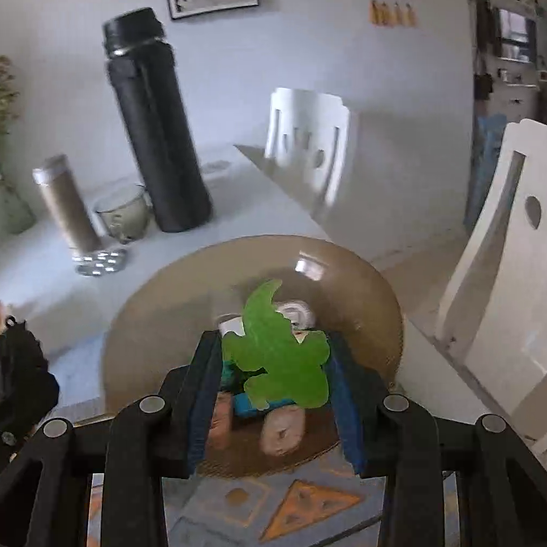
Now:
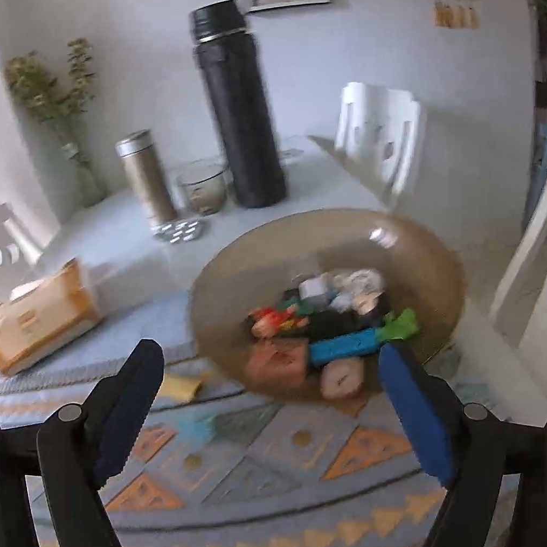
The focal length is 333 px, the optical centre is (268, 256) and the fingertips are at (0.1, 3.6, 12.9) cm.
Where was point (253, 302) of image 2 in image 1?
[174, 346]
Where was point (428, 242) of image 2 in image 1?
[360, 269]
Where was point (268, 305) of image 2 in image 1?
[190, 348]
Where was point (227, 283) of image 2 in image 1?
[146, 325]
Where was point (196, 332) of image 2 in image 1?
[109, 385]
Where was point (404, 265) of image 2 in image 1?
[336, 295]
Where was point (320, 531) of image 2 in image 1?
out of view
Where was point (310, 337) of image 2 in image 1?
[233, 390]
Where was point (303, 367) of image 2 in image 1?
[228, 427]
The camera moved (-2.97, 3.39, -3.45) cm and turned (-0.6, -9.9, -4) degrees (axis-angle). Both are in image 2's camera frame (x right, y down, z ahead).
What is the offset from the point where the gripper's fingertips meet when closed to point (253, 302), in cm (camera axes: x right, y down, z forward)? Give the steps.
Same point in image 1: (174, 346)
Lens distortion: too large to triangulate
Depth ~ 38.0 cm
Right of the camera = (x - centre x) * depth / focal length = (253 - 268) * 38.0 / 333 = -1.7 cm
Down from the camera = (y - centre y) * depth / focal length = (302 - 256) * 38.0 / 333 = 5.2 cm
Offset = (right, down, depth) - fingertips = (-1.7, 5.2, 38.0) - (0.1, 3.6, 12.9) = (-1.8, 1.6, 25.1) cm
If I closed now, would that point be between the fingertips? no
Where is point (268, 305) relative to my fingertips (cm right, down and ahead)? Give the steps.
Same point in image 1: (190, 348)
Lens distortion: too large to triangulate
Depth ~ 38.7 cm
Right of the camera = (x - centre x) * depth / focal length = (268 - 268) * 38.7 / 333 = 0.0 cm
Down from the camera = (y - centre y) * depth / focal length = (305 - 256) * 38.7 / 333 = 5.7 cm
Offset = (right, down, depth) - fingertips = (0.0, 5.7, 38.7) - (0.1, 3.6, 12.9) = (-0.1, 2.1, 25.8) cm
If I closed now, would that point be between the fingertips? no
